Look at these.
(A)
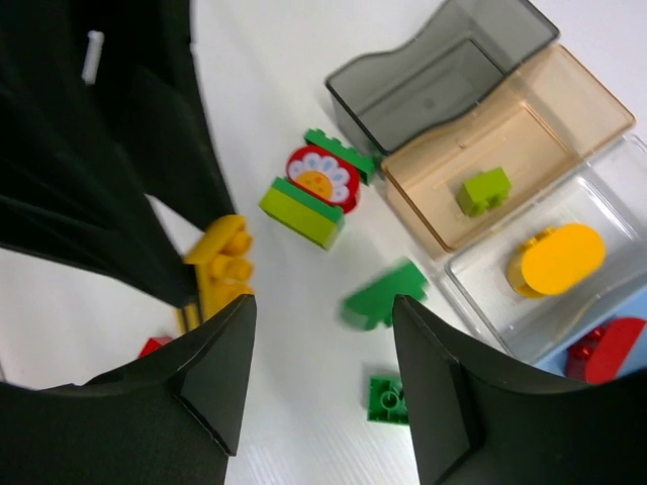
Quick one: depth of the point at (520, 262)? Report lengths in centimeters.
29.1 cm
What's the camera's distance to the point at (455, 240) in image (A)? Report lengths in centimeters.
32.8 cm
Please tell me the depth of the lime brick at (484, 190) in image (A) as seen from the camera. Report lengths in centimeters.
30.0 cm
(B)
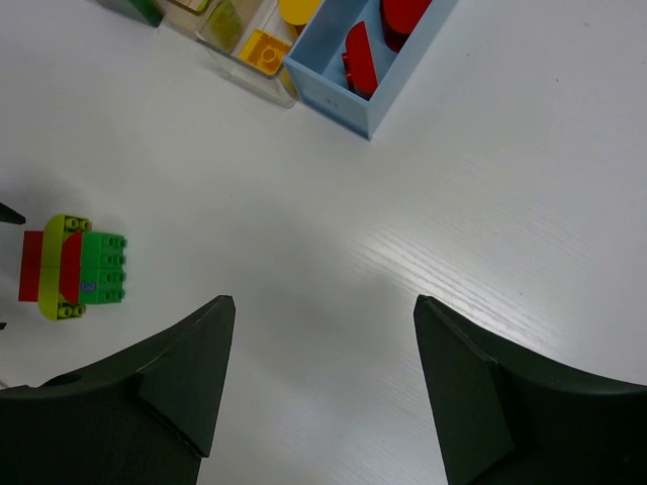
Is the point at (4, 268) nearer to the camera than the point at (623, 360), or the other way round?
the point at (623, 360)
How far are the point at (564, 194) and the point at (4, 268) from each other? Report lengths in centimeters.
52.3 cm
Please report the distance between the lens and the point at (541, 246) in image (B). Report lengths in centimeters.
32.7 cm
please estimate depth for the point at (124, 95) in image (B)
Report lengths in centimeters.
38.5 cm
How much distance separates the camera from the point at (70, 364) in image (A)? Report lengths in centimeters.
33.9 cm
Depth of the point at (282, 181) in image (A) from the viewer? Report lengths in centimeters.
32.0 cm
